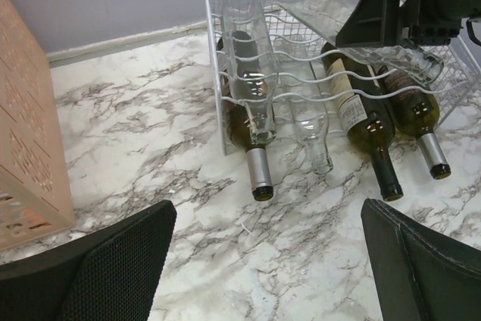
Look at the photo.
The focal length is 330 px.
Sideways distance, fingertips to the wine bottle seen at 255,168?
left by 2.9 cm
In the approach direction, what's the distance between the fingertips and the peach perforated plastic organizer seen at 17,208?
11.1 cm
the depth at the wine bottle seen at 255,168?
44.3 cm
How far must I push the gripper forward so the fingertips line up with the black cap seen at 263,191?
16.9 cm
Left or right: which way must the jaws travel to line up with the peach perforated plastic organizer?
left
